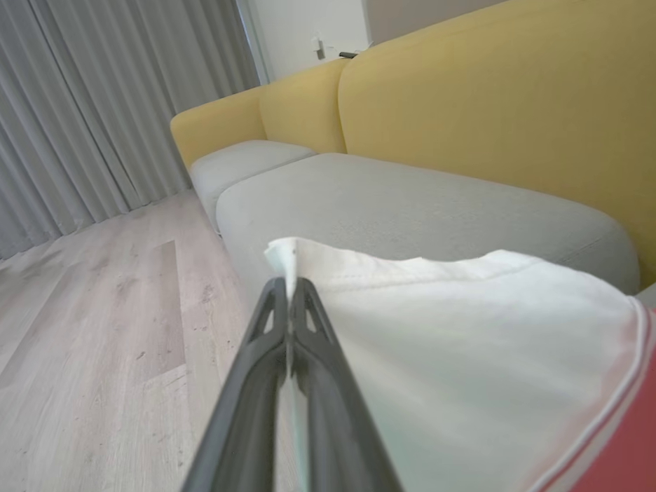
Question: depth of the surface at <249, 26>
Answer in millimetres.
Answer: It's 2884 millimetres away.

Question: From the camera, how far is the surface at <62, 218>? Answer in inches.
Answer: It's roughly 109.7 inches from the lens.

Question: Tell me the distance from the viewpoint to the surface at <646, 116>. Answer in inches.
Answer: 21.8 inches.

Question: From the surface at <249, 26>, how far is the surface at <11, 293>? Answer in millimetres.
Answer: My estimate is 2716 millimetres.

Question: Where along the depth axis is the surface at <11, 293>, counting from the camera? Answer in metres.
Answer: Estimated at 1.842 metres.

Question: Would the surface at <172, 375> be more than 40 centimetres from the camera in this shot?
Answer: Yes

